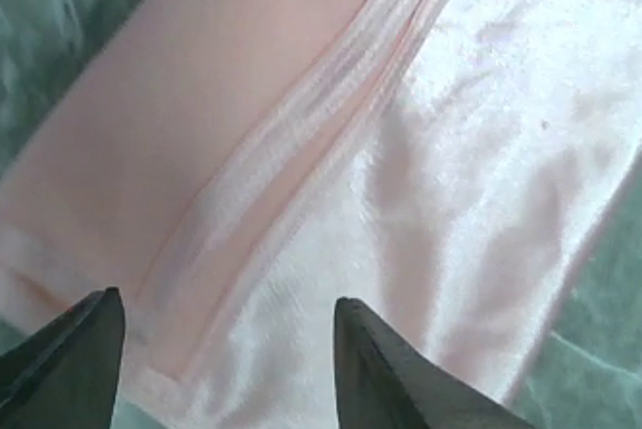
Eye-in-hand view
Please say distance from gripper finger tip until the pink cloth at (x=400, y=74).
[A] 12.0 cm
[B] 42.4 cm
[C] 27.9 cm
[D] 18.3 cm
[A] 12.0 cm
